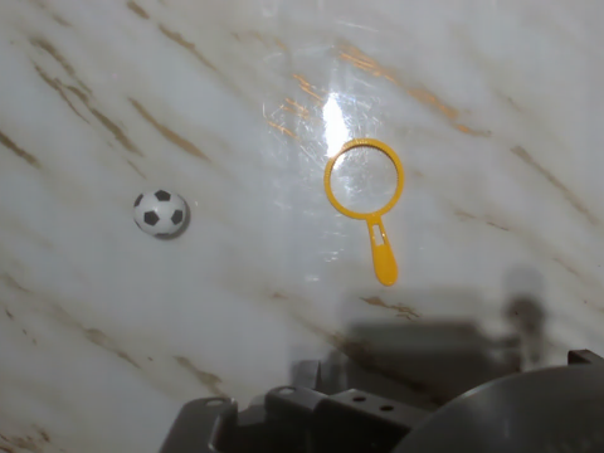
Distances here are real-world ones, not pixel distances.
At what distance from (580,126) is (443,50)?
11.7 centimetres

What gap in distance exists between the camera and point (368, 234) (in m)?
0.425

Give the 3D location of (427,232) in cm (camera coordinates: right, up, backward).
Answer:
(9.4, -0.4, -42.2)

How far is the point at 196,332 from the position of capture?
0.436 meters

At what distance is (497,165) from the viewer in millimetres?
417

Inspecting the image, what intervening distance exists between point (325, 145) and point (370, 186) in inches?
1.81

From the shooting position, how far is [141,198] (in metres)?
0.406

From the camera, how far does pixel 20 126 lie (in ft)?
1.451

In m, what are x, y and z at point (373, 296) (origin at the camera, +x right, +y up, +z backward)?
(0.054, -0.053, -0.426)

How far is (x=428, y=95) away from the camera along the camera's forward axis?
0.420 meters

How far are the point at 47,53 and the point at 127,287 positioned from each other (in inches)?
7.24

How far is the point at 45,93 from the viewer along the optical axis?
44.0 centimetres

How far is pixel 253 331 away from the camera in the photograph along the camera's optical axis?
1.419 feet

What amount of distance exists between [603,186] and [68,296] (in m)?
0.408

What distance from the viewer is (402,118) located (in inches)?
16.59

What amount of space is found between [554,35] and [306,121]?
0.638ft

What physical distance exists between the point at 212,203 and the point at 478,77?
220mm

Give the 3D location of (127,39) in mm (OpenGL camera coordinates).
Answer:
(-129, 139, -435)
